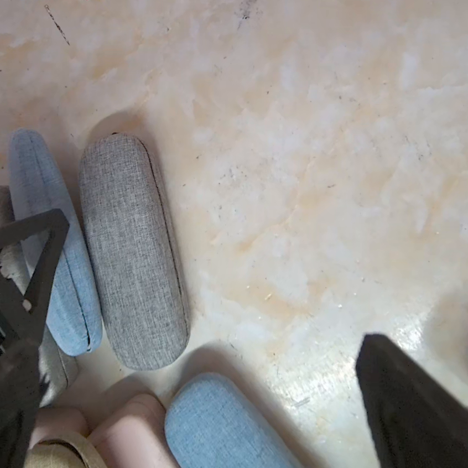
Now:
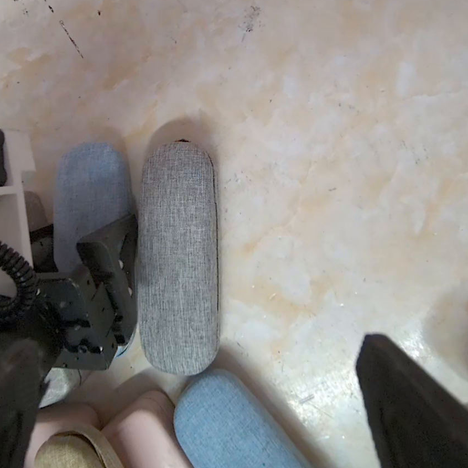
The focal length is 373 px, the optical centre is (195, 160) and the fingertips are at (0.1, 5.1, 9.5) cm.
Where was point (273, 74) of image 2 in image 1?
[271, 64]
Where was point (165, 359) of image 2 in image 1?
[137, 356]
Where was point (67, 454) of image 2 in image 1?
[52, 464]
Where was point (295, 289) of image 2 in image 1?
[291, 290]
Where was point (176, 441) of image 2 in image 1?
[167, 448]
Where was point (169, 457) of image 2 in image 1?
[159, 465]
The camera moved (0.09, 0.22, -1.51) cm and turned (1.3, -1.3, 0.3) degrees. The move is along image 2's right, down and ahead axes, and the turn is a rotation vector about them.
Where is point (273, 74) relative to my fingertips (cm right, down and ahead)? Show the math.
Same point in image 1: (271, 64)
Lens distortion: small
Corrected for the turn = (271, 64) rotated by (-1.3, 1.3, -0.3) degrees = (279, 72)
Shift in x = 279 − 273 = 6 px, too small to triangulate
Estimated depth ≈ 30.5 cm
Right of the camera ≈ 6.4 cm
Down from the camera ≈ -6.5 cm
Offset = (right, down, depth) − fingertips = (6.4, -6.5, 30.5) − (0.1, 5.1, 9.5) = (6.3, -11.6, 21.0) cm
If I closed now, would that point be between the fingertips? no
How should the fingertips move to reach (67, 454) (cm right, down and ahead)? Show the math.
Same point in image 1: (52, 464)
Lens distortion: small
Corrected for the turn = (52, 464) rotated by (-1.3, 1.3, -0.3) degrees = (61, 476)
Shift in y = 476 − 454 = 22 px
Pixels from centre = 476 − 160 = 316 px
Depth = (focal length × move down − pixels from centre × move ahead) ÷ shift = (373 × 0.22 − 316 × (-1.51)) ÷ 22 = (82.06 − (-477.16)) ÷ 22 = 559.22 ÷ 22 = 25.4 cm
Right of the camera ≈ -8.8 cm
Down from the camera ≈ 18.8 cm
Offset = (right, down, depth) − fingertips = (-8.8, 18.8, 25.4) − (0.1, 5.1, 9.5) = (-8.9, 13.7, 15.9) cm
If I closed now, would that point be between the fingertips? no
